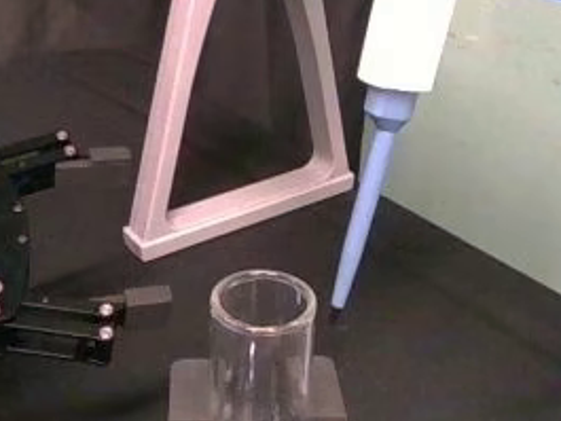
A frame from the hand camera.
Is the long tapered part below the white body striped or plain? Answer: Plain, no stripes
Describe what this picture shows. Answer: A clear open-topped cylinder stands in front of a pinkish-grey triangular frame on a dark surface, with a white and blue pipette-like tool to the right and black gripper fingers at the left.
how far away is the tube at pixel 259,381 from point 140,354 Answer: 0.298 metres
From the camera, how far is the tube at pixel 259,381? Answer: 0.146 metres
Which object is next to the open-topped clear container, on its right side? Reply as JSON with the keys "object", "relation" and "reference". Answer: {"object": "white and blue pipette-like tool", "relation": "next to, on the right", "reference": "open-topped clear container"}
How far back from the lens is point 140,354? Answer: 0.433 metres
